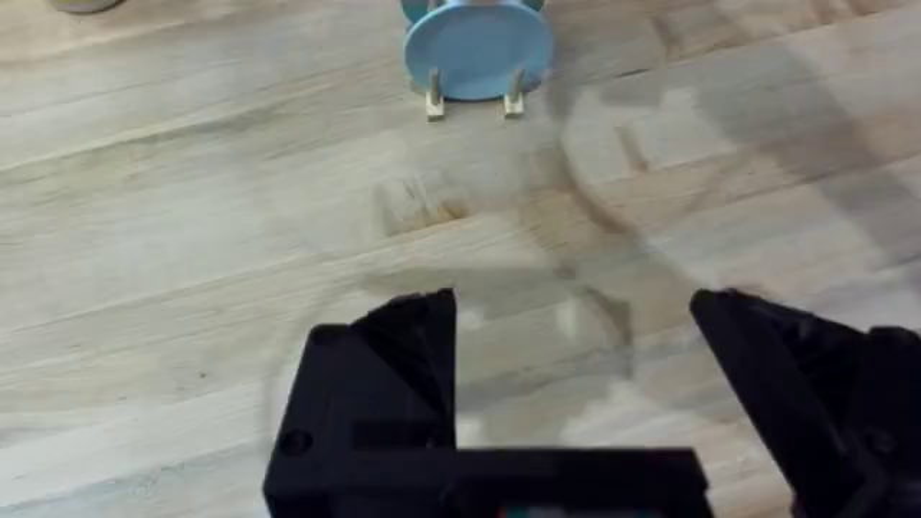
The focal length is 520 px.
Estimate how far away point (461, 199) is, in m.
0.457
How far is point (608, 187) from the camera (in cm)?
46.0
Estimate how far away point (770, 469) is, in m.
0.443
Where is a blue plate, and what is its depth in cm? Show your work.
Pixel: (475, 41)
Edges: (404, 53), (551, 49)
Size in the image = √((551 - 404)² + (53 - 49)²) = 147 px
Physical size ≈ 11.1 cm
Distance from the camera = focal length · physical size / size in the image = 520 · 11.1 / 147 = 39.3 cm
